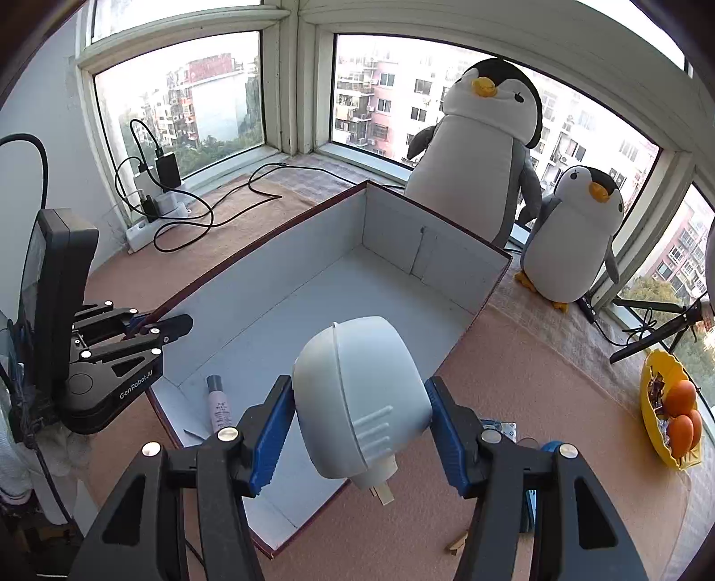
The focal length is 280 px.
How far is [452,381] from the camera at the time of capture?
27.0cm

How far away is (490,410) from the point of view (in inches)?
9.91

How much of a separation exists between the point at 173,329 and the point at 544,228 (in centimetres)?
44.2

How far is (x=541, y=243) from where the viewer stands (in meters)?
0.317

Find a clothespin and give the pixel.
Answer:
(456, 545)

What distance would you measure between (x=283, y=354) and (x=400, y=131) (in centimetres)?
48.0

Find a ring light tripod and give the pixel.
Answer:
(669,329)

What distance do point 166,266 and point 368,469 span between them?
1.319 feet

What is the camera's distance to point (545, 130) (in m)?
0.289

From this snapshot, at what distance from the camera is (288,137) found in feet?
1.768

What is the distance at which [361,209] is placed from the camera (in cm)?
32.9

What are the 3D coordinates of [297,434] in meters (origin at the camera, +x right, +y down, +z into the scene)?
(-0.055, 0.112, 0.228)

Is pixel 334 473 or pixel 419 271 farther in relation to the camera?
pixel 419 271

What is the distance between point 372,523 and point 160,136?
0.674 meters

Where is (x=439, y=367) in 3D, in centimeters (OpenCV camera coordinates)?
(8.3, 6.0, 27.5)

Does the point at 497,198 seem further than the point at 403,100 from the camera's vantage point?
No

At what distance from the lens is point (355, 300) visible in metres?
0.322

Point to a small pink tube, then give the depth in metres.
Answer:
[218, 405], 0.216 metres

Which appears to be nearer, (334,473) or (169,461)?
(169,461)

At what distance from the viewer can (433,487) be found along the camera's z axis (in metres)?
0.204
